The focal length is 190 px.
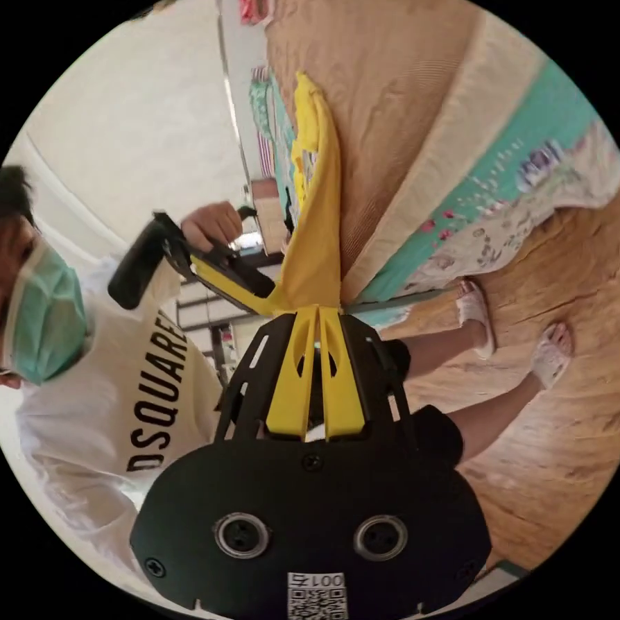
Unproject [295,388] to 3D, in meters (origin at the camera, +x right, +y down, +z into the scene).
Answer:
(-0.006, 0.030, 0.072)

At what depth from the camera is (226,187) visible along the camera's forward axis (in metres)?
2.39

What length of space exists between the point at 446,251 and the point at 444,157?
217 mm

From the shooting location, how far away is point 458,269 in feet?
1.23

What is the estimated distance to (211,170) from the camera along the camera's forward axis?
2028mm

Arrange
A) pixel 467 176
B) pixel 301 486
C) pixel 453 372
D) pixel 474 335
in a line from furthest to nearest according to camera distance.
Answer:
pixel 453 372 > pixel 474 335 > pixel 467 176 > pixel 301 486

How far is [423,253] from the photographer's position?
32.6 cm

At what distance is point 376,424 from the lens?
0.191 ft

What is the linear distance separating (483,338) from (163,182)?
3.55 meters

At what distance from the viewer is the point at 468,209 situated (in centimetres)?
19.6

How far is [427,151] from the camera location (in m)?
0.15

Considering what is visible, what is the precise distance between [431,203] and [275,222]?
294.8cm

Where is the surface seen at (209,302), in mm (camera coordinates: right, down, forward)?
(-2404, -176, 4355)

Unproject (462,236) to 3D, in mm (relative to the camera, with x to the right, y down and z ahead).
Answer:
(266, -129, 265)

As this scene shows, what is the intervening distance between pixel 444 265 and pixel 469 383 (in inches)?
36.49

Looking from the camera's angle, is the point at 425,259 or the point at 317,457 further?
the point at 425,259

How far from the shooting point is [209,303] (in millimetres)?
4350

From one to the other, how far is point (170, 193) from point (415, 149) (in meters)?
3.23

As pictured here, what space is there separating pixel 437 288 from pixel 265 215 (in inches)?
104.16

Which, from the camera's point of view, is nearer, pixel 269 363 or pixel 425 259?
pixel 269 363

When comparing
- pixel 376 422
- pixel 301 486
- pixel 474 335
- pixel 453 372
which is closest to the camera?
pixel 301 486

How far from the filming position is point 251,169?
221.3cm
